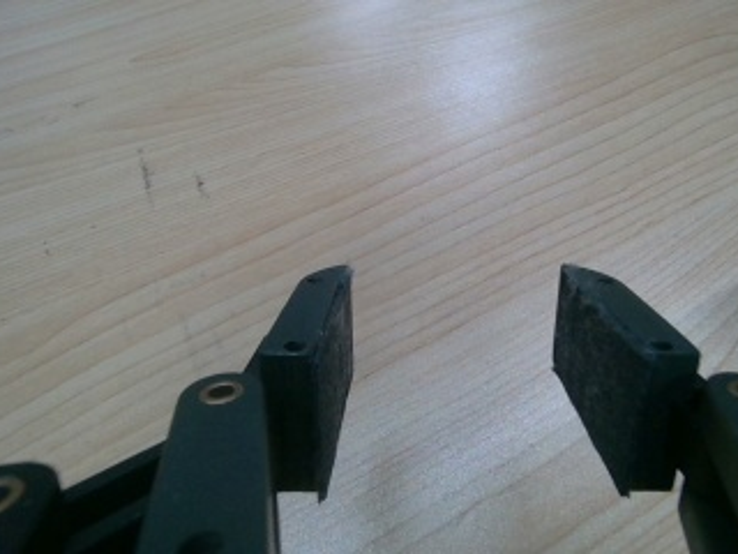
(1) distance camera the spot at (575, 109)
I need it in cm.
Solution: Approx. 22.1 centimeters
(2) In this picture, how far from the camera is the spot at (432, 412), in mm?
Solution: Approx. 149 millimeters
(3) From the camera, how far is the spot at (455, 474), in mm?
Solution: Approx. 138 millimeters
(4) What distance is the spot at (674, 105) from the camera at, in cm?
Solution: Approx. 21.6 centimeters
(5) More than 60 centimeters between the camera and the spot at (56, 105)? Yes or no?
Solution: No
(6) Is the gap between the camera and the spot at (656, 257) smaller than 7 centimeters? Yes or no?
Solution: No
